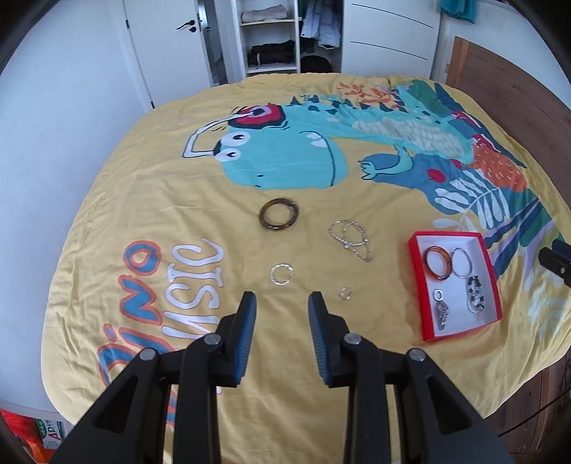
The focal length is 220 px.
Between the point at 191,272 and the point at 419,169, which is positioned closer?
the point at 191,272

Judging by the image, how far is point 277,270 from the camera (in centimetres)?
38.3

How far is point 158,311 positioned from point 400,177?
0.61m

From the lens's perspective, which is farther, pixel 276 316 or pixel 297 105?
pixel 297 105

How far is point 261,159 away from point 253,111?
29.5 centimetres

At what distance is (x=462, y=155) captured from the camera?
53.2cm

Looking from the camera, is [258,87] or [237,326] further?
[258,87]

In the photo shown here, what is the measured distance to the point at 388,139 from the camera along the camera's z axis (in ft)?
1.83

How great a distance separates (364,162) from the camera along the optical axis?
50.8 cm

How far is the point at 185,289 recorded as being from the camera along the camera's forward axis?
0.35m

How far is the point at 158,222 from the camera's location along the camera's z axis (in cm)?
44.0

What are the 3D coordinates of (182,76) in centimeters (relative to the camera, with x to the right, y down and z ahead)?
(-82.5, -135.4, 129.2)

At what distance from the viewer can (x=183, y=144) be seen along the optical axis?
2.003ft

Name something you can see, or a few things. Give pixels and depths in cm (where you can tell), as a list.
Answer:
- sparkly chain (352, 237)
- dark bangle (277, 214)
- thin hoop (282, 274)
- red-rimmed white tray (419, 271): 34.1 cm
- white door (171, 46)
- small ring (345, 293)

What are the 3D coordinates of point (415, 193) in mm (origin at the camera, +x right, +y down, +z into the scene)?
(318, -113, 447)

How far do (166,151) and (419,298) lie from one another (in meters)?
0.79

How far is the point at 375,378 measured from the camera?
56mm

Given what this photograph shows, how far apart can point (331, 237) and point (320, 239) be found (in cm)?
2.2
